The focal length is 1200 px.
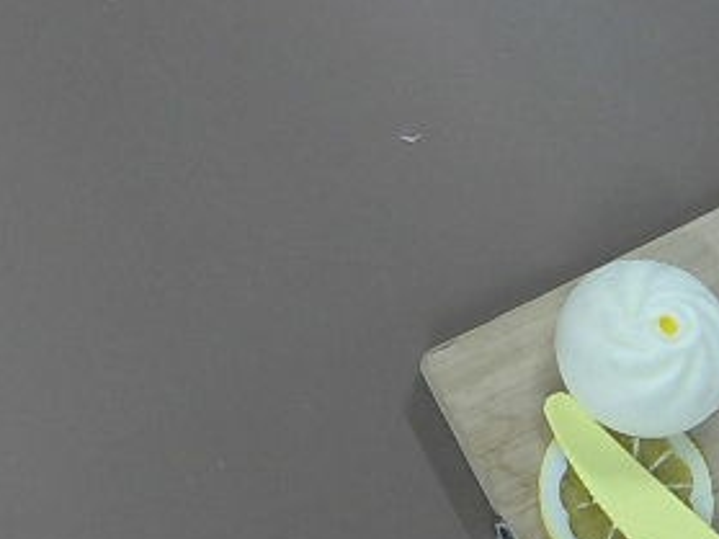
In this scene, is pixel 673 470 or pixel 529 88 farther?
pixel 529 88

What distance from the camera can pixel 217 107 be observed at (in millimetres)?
472

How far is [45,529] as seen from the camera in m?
0.42

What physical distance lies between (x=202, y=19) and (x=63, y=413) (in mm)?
168

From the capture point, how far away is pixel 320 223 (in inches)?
18.07

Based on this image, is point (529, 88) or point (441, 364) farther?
point (529, 88)

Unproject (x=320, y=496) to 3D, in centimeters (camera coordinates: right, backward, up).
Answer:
(-1.4, -42.9, -8.0)

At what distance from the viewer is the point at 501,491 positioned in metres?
0.42

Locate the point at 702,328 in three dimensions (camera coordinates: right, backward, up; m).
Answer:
(0.110, -0.397, -0.019)

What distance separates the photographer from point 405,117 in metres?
0.47

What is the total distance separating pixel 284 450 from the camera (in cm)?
43.4

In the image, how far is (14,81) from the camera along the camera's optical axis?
0.47 meters

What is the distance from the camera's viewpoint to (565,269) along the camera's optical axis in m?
0.46

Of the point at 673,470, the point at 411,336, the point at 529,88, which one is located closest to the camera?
the point at 673,470

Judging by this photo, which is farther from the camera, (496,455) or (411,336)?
(411,336)

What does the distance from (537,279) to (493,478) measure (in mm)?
80

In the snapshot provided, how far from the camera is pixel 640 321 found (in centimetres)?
39.6

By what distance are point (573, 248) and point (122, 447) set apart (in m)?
0.18

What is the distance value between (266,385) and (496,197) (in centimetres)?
11.4

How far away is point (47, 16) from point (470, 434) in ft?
0.78

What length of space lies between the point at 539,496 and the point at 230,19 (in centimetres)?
22.2

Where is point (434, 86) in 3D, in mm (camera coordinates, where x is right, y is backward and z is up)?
(30, -478, 73)

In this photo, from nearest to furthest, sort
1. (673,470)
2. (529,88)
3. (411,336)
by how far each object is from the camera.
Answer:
1. (673,470)
2. (411,336)
3. (529,88)
